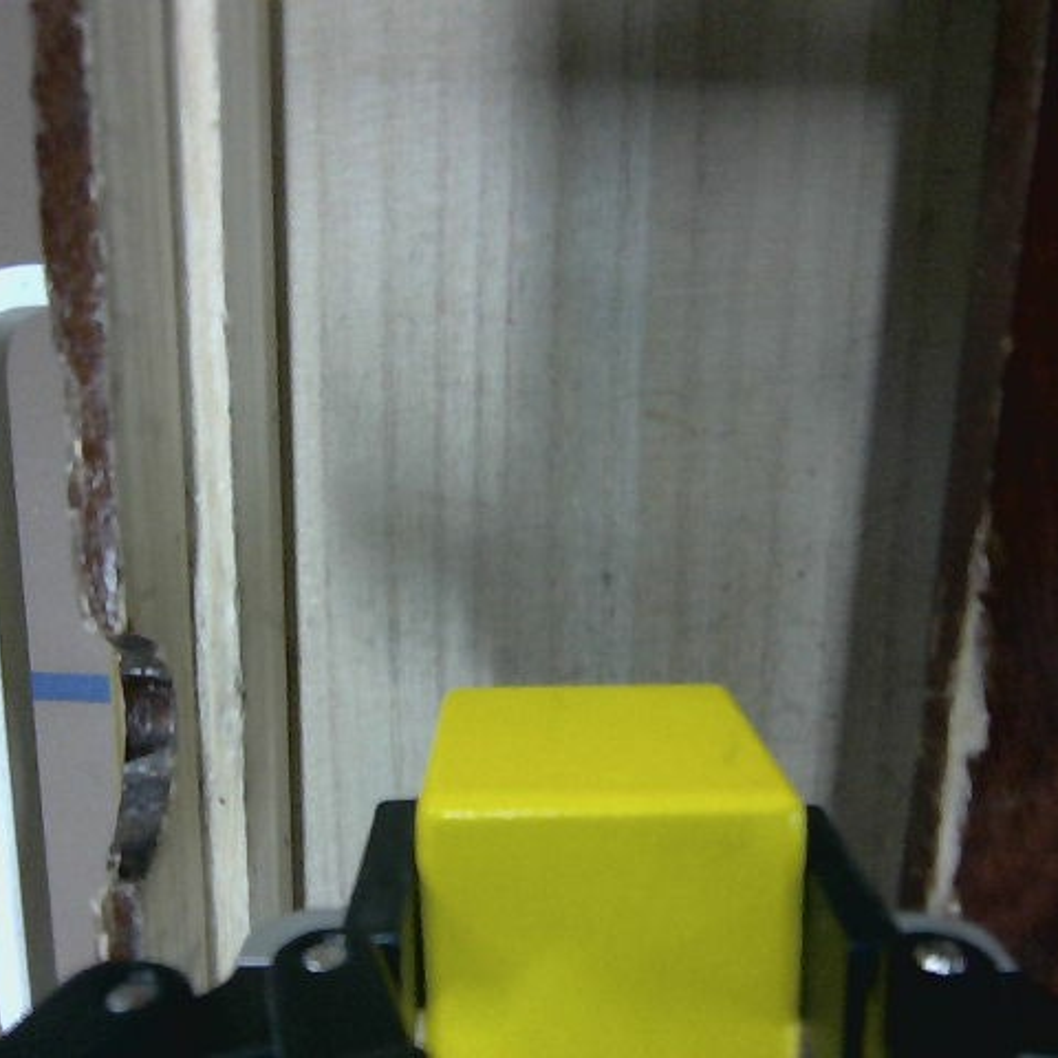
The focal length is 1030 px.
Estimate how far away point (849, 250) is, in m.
0.213
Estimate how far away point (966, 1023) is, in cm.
9.5
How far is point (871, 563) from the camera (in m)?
0.228
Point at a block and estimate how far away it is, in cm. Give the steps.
Location: (613, 832)
Endpoints: (419, 871), (801, 871)
Size in pixels = 801 - 419 = 382 px
Physical size: about 5.0 cm
Depth = focal length * physical size / size in pixels = 1030 * 5.0 / 382 = 13.5 cm
